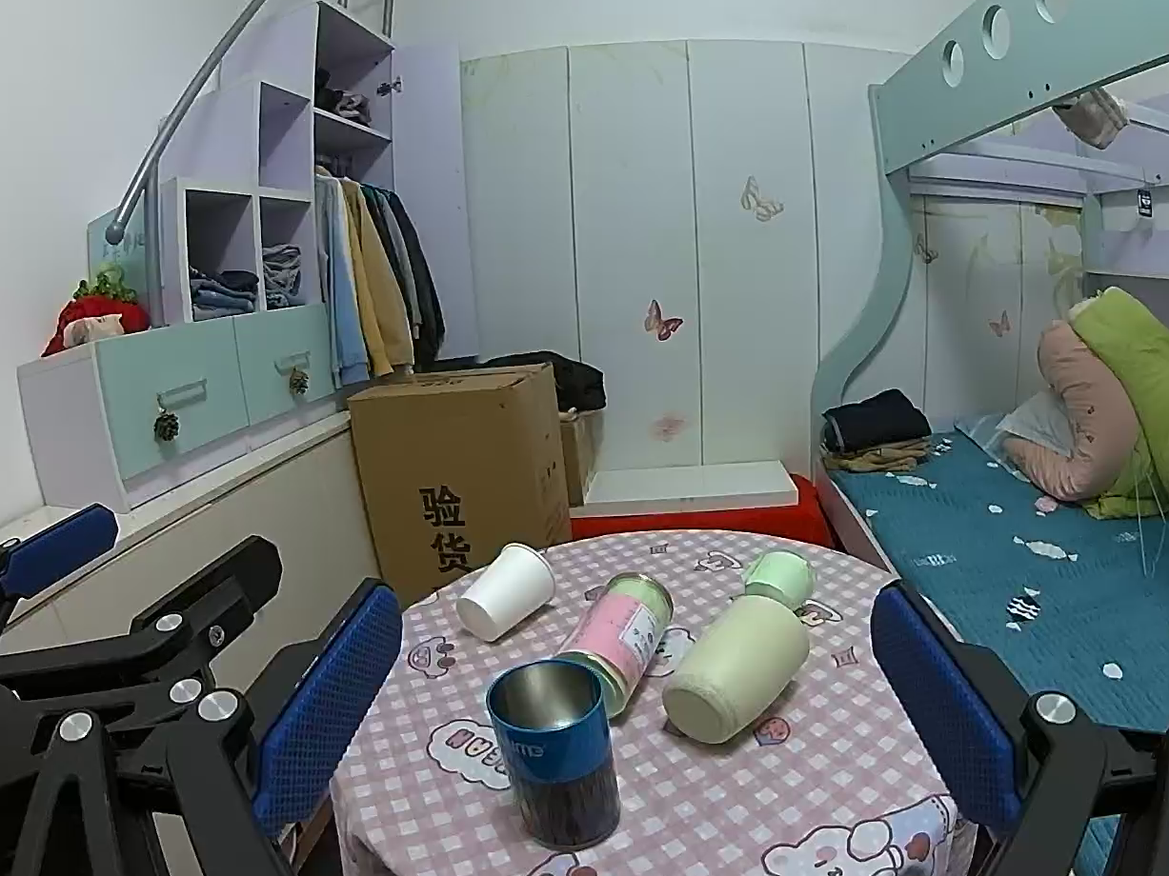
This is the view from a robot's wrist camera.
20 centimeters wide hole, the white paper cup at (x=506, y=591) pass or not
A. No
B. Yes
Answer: B.
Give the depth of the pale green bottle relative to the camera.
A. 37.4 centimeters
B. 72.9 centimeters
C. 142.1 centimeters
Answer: A.
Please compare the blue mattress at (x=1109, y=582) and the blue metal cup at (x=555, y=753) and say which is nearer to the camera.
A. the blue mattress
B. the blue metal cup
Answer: B.
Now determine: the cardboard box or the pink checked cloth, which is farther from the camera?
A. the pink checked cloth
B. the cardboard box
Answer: B.
